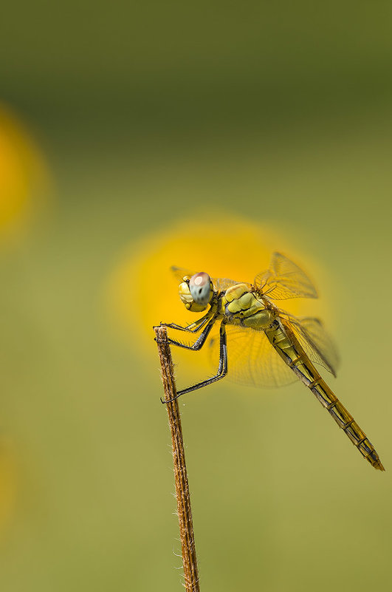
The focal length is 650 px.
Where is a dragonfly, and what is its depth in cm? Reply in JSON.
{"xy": [265, 337], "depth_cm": 8.7}
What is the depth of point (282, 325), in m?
0.084
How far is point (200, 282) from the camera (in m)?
0.074
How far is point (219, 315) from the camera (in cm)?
8.1
